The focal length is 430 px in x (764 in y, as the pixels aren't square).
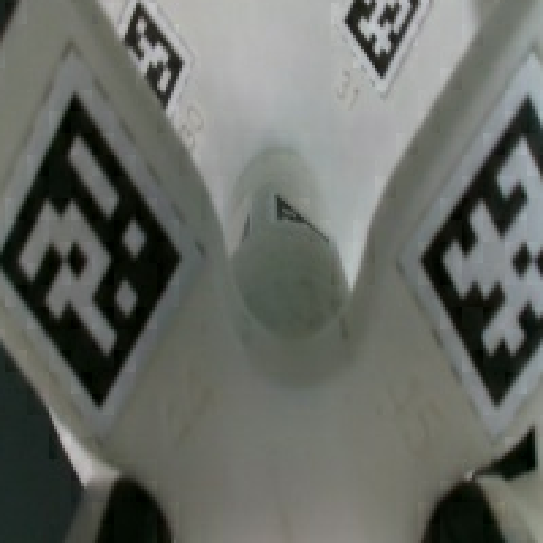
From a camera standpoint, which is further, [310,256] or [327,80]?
[327,80]

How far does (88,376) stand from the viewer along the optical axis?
0.063 meters

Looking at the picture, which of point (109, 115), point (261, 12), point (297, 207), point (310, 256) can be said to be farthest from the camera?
point (261, 12)

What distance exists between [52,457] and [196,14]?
0.440ft

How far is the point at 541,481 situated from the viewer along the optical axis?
0.195 meters

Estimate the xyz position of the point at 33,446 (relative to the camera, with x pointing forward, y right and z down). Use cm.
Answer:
(20.0, -11.1, 4.6)

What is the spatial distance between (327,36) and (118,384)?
124 millimetres

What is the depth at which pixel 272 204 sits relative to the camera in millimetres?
133

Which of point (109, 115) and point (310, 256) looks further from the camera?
point (310, 256)

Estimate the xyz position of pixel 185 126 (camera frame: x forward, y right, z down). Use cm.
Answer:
(16.9, -3.4, -3.2)

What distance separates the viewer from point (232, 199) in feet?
0.567

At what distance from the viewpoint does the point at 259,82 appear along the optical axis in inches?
6.54

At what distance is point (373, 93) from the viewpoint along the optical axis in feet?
0.550

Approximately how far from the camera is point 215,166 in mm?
172

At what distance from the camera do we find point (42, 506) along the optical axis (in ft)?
0.681

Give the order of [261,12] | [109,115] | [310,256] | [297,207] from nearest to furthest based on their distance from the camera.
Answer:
[109,115] → [310,256] → [297,207] → [261,12]

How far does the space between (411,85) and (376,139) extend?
0.056 feet

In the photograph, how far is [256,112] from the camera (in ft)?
0.552

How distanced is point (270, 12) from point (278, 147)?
2.9 cm

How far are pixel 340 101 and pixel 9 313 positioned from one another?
5.19 inches

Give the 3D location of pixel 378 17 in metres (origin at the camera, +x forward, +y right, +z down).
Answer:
(0.162, 0.040, -0.054)

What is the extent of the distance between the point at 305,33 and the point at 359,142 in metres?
0.032

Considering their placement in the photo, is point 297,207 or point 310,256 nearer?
point 310,256
